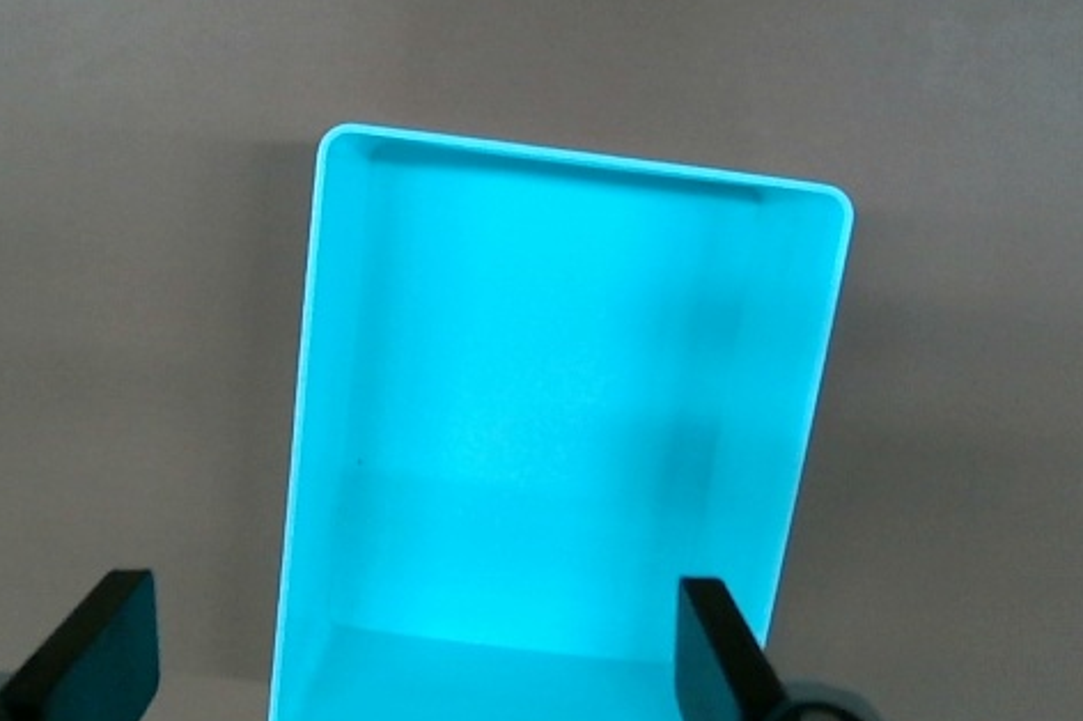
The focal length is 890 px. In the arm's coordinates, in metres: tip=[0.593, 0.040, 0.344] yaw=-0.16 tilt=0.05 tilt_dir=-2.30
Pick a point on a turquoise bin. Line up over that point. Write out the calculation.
Turquoise bin: pixel (561, 361)
Where the gripper would land: (473, 285)
Gap right in the picture: about 0.048 m
Gap up in the picture: about -0.043 m
Picture right, in the arm's axes = (cos(yaw), sin(yaw)) = (cos(-0.16), sin(-0.16)) = (0.987, -0.159)
Picture up, in the arm's axes = (-sin(yaw), cos(yaw)) = (0.159, 0.987)
Move = gap right * picture right + gap up * picture up = 0.048 * (0.987, -0.159) + (-0.043) * (0.159, 0.987) = (0.041, -0.050) m
Target = tip + move = (0.593, 0.040) + (0.041, -0.050) = (0.634, -0.010) m
Distance to move = sqrt(0.041^2 + (-0.050)^2) = 0.065 m
Already lined up (within 0.02 m)? 0.065 >= 0.02, so no
